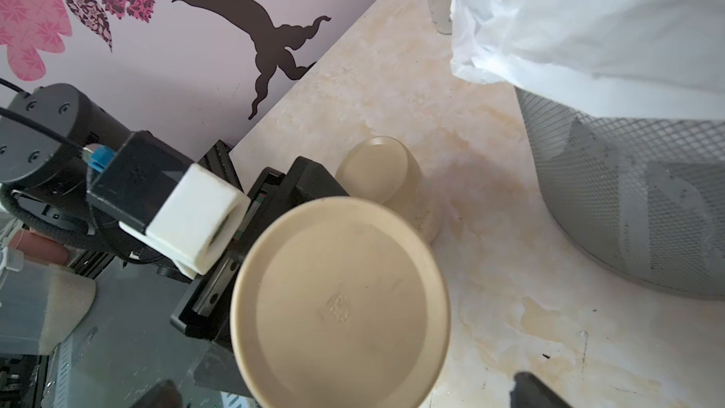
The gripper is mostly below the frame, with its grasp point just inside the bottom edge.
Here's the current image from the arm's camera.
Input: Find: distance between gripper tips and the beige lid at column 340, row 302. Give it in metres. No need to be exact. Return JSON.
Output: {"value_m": 0.04}
